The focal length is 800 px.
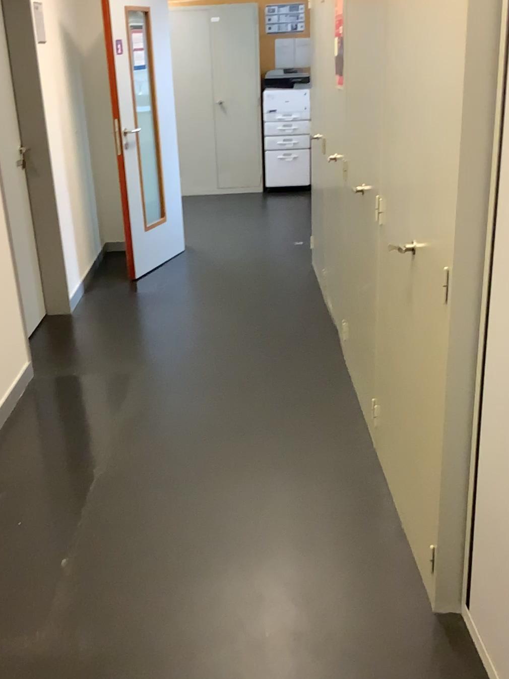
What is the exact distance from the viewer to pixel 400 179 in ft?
8.32

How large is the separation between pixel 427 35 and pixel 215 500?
168cm

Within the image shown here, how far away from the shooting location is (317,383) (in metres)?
3.91

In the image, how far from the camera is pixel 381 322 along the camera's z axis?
9.68 ft

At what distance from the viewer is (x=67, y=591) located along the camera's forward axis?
7.93 feet

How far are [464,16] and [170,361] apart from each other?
108 inches

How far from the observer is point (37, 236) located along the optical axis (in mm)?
4729

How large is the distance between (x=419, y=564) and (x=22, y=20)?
381cm

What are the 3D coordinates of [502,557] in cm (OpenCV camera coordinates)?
(57, 50, 184)

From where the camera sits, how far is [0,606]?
2355 mm

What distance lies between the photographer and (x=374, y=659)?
210 centimetres

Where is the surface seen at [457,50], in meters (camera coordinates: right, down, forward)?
(0.46, -0.65, 1.86)

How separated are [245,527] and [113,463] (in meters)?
0.73

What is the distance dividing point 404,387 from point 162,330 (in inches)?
96.5

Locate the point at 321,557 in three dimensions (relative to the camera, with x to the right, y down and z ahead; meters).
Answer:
(0.21, 0.70, 2.54)

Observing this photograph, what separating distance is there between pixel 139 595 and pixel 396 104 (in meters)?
1.70

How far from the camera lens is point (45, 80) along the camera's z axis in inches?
197

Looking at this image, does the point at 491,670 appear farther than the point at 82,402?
No

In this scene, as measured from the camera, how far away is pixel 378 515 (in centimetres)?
276
